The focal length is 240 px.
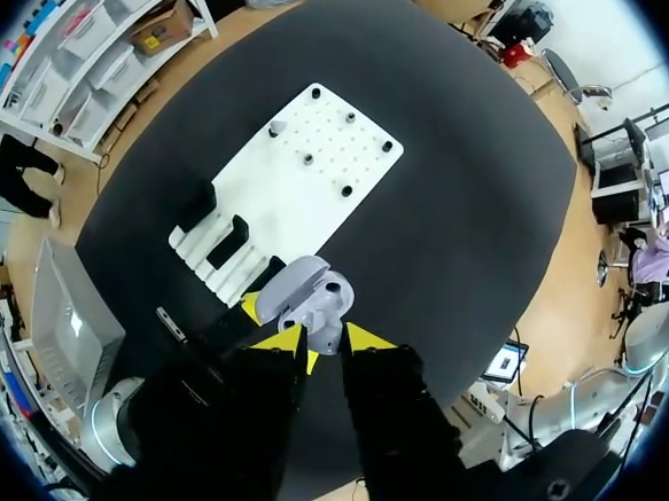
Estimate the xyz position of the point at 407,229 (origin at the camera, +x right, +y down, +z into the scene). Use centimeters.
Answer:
(9.2, -2.5, 29.4)

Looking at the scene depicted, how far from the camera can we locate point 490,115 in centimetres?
30.5

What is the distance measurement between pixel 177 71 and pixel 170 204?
148.6 cm

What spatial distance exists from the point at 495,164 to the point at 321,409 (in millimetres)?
448

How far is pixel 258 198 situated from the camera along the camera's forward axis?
27.5 centimetres

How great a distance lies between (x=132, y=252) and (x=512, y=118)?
68.2 cm

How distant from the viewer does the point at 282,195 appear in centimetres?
27.7

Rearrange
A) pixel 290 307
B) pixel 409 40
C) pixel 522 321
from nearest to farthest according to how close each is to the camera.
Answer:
pixel 290 307 → pixel 409 40 → pixel 522 321

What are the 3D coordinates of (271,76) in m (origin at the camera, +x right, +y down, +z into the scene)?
(-0.093, -0.255, 0.281)

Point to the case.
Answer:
(308,297)

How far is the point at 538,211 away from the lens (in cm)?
31.2

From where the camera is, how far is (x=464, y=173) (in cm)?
30.0

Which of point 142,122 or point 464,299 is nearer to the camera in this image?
point 464,299

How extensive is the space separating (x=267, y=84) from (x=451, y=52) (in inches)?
13.71

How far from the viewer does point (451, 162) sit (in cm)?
29.8

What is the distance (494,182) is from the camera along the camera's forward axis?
0.998 ft

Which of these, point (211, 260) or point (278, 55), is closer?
point (211, 260)

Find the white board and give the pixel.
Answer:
[323,156]

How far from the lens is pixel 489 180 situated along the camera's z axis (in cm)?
30.3
